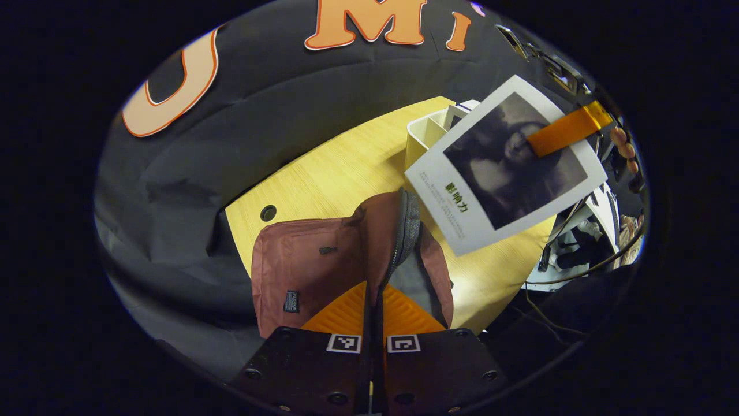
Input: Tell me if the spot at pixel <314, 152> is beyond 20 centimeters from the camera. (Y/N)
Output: Y.
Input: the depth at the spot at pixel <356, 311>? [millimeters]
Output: The camera is 96 millimeters from the spot at pixel <356, 311>.
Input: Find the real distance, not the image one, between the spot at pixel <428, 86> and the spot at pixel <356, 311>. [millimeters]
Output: Approximately 799 millimeters.
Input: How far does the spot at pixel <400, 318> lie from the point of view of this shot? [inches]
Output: 3.4 inches.
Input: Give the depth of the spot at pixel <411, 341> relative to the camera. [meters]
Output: The depth is 0.061 meters.
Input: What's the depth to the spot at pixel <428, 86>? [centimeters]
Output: I'd say 54.0 centimeters.
